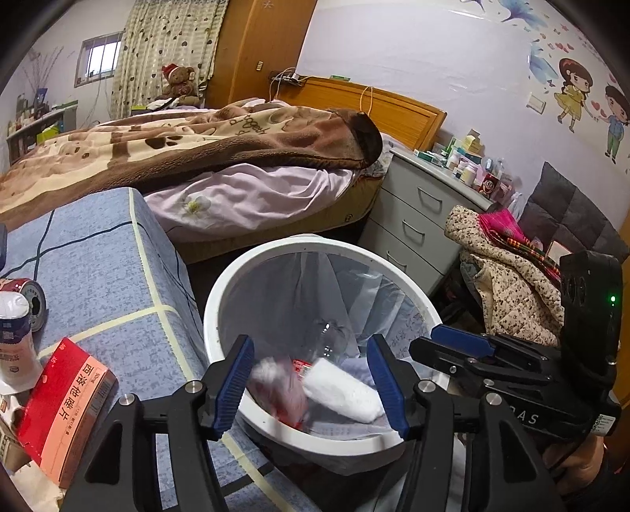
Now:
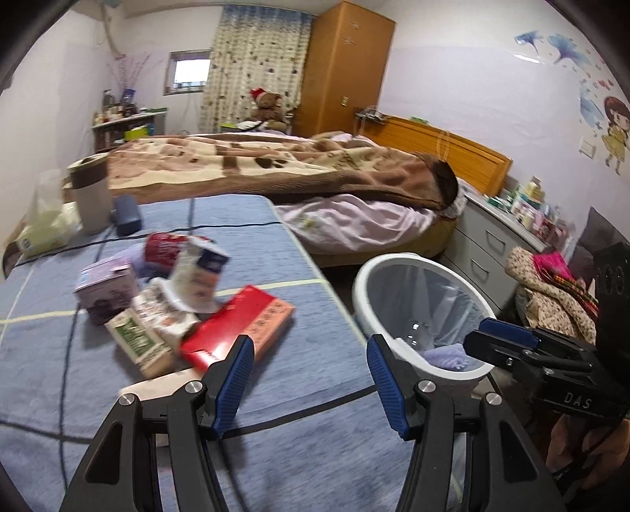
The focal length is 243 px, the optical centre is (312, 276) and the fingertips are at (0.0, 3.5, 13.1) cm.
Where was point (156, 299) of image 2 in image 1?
out of view
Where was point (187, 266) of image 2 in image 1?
out of view
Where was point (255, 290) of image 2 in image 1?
[69, 345]
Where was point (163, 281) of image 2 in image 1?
out of view
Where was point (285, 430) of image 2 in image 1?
out of view
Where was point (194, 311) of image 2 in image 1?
[14, 392]
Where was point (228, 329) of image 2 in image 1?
[42, 415]
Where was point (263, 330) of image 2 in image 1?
[72, 414]
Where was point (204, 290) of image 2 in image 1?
[14, 364]
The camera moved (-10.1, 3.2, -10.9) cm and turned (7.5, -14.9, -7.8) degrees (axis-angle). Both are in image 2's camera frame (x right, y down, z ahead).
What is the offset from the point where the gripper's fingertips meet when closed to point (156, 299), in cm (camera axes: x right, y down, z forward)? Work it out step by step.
Match in image 1: out of view, so can't triangulate
Depth by eye ≈ 20.5 cm
Right of the camera ≈ -15.5 cm
Down from the camera ≈ 2.3 cm
From the fingertips = (right, down, depth) - fingertips = (-15.5, 2.3, 20.5) - (0.0, 3.5, 13.1) = (-15.5, -1.2, 7.4) cm
Between the fingers? no
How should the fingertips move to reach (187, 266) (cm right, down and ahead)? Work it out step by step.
Match in image 1: out of view, so can't triangulate
Depth by eye ≈ 20.2 cm
Right of the camera ≈ -11.5 cm
Down from the camera ≈ -1.0 cm
From the fingertips = (right, down, depth) - fingertips = (-11.5, -1.0, 20.2) - (0.0, 3.5, 13.1) = (-11.5, -4.5, 7.1) cm
Between the fingers? no
